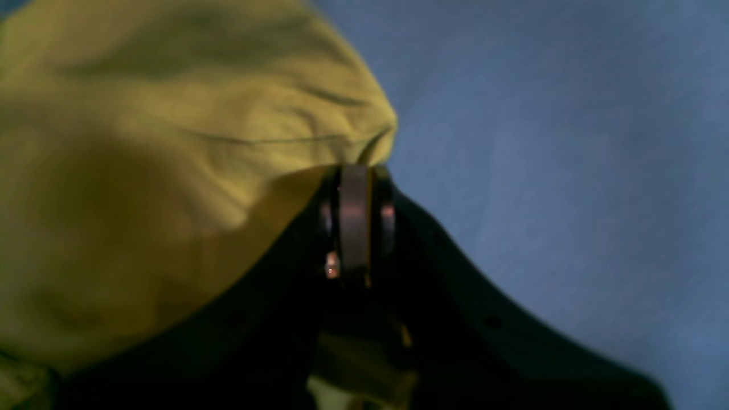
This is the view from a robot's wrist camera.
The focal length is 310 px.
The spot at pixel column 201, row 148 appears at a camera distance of 10.9 cm.
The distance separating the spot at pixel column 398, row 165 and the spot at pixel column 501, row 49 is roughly 4.8 cm.
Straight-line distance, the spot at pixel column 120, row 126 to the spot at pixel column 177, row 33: 3.8 cm.
